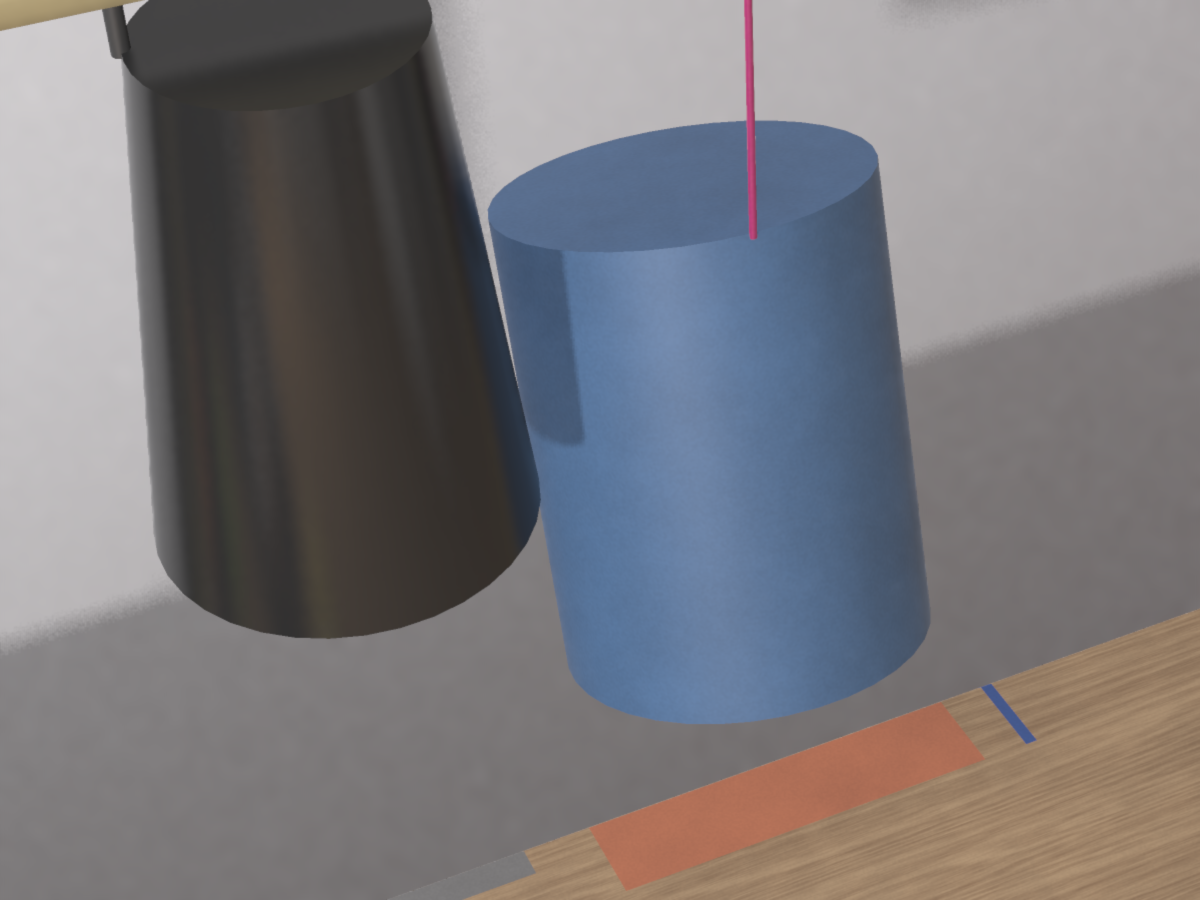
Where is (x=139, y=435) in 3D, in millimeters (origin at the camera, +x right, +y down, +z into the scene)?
(-185, -6, 1043)

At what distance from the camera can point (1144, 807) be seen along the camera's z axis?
748mm

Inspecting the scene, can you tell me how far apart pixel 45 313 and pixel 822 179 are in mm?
542

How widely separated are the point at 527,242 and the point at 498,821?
786mm

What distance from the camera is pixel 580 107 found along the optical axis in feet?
3.406

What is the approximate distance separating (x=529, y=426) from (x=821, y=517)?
0.064m

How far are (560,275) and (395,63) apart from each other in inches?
3.69

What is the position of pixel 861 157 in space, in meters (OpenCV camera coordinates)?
(0.053, -0.059, 0.524)

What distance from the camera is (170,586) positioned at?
1094mm

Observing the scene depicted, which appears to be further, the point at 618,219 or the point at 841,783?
the point at 841,783

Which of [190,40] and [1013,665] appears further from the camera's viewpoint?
[1013,665]

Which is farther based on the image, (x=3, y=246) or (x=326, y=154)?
(x=3, y=246)

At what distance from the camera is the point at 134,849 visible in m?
1.173

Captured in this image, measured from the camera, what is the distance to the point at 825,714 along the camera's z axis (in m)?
1.313

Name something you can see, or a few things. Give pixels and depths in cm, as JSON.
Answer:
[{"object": "mug", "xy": [717, 418], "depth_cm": 50.4}]

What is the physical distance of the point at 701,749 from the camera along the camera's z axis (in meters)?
1.290

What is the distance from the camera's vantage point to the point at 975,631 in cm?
132.3

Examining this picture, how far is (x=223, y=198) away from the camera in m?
0.417
